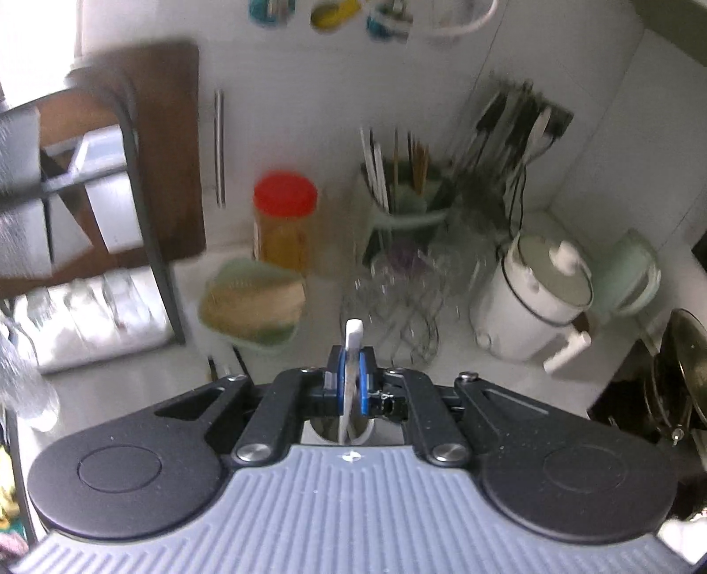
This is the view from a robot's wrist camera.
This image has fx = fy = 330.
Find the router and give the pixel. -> Not found.
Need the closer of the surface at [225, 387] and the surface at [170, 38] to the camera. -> The surface at [225, 387].
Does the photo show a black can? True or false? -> False.
